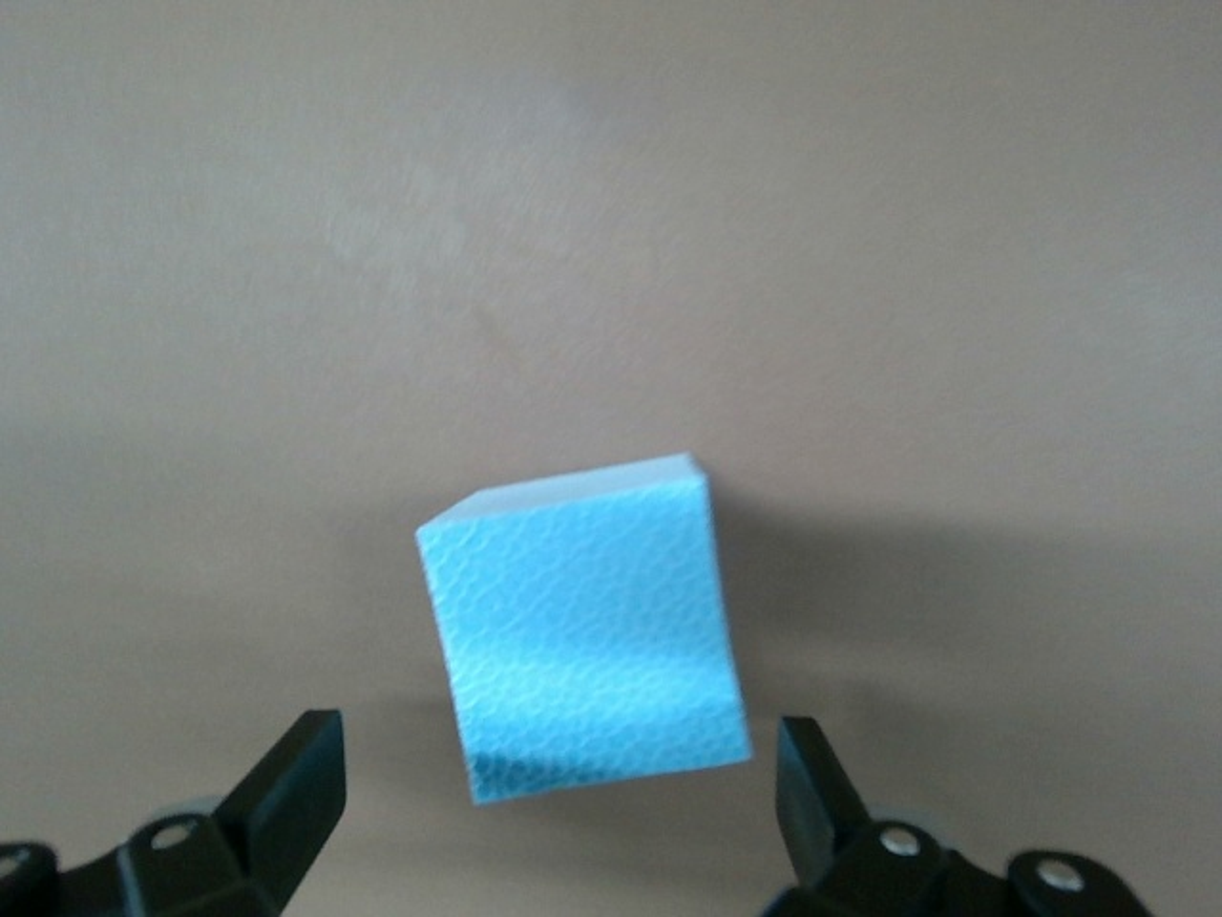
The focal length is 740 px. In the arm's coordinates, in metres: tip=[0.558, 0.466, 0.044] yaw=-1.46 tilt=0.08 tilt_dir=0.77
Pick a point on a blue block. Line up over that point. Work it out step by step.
Blue block: pixel (583, 631)
Spot straight below the gripper: (567, 730)
Gap right in the picture ≈ 0.005 m
Gap up in the picture ≈ 0.027 m
Picture right, in the arm's axes = (cos(yaw), sin(yaw)) = (cos(-1.46), sin(-1.46)) = (0.111, -0.994)
Picture up, in the arm's axes = (-sin(yaw), cos(yaw)) = (0.994, 0.111)
Move = gap right × picture right + gap up × picture up = 0.005 × (0.111, -0.994) + 0.027 × (0.994, 0.111) = (0.027, -0.002) m
New position = tip + move = (0.558, 0.466) + (0.027, -0.002) = (0.585, 0.464) m
Length of the move = √(0.027² + (-0.002)²) = 0.027 m
Lined up before the move (within 0.02 m)? 0.027 ≥ 0.02, so no
